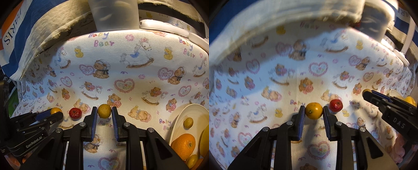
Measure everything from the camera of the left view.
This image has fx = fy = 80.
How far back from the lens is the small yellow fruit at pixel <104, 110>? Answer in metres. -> It's roughly 0.12 m from the lens.
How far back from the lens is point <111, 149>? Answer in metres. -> It's roughly 0.11 m from the lens.
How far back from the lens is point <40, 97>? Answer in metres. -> It's roughly 0.24 m from the lens.
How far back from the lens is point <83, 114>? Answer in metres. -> It's roughly 0.17 m from the lens.
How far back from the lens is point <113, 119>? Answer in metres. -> It's roughly 0.09 m from the lens.
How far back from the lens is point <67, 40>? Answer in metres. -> It's roughly 0.11 m from the lens.
